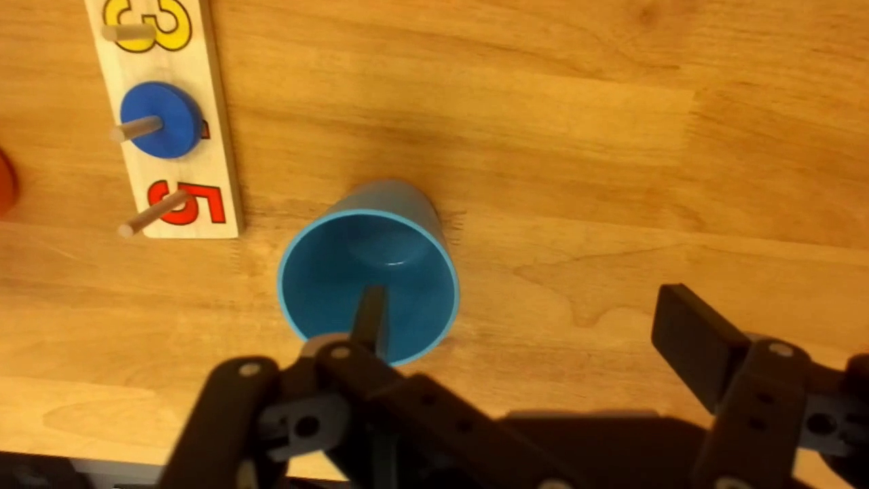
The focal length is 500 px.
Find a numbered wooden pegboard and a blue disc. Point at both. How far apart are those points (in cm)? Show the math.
Numbered wooden pegboard: pixel (183, 68), depth: about 24.9 cm
Blue disc: pixel (179, 126), depth: about 25.1 cm
Gap across the image: about 2.9 cm
Depth gap = 25.1 - 24.9 = 0.2 cm
Total distance = sqrt(gap across the image^2 + depth gap^2) = sqrt(2.9^2 + 0.2^2) = 2.9 cm
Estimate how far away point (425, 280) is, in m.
0.267
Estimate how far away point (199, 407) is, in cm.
9.3
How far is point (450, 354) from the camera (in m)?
0.326
